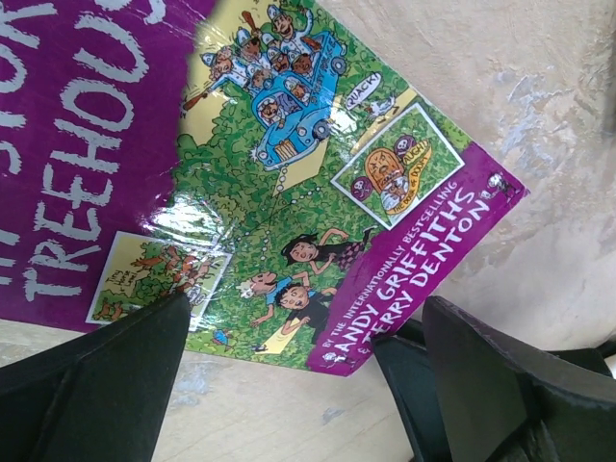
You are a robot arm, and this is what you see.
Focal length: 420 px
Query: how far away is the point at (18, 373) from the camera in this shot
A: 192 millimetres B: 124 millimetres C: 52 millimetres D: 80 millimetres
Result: D
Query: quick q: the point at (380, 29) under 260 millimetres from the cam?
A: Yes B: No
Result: A
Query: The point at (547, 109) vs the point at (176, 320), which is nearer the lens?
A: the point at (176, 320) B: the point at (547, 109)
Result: A
